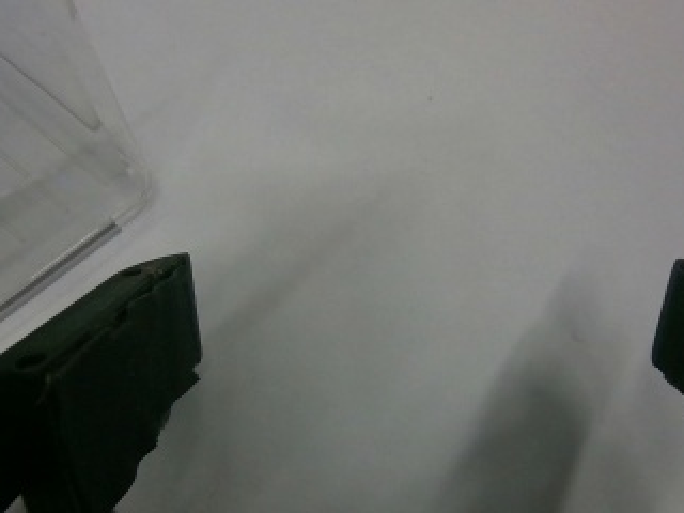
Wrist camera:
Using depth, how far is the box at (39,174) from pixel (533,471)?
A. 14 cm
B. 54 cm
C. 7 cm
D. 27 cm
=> A
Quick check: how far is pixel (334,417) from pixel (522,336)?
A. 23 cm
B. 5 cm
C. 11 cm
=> B
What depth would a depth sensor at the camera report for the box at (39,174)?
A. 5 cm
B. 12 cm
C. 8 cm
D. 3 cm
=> B
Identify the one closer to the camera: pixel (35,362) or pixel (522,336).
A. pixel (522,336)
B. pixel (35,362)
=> B
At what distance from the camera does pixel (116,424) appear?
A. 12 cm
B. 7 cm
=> B
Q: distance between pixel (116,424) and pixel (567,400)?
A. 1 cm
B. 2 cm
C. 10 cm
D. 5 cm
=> C
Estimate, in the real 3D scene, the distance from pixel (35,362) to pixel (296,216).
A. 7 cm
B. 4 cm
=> A
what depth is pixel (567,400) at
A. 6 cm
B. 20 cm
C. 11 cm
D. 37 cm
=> C
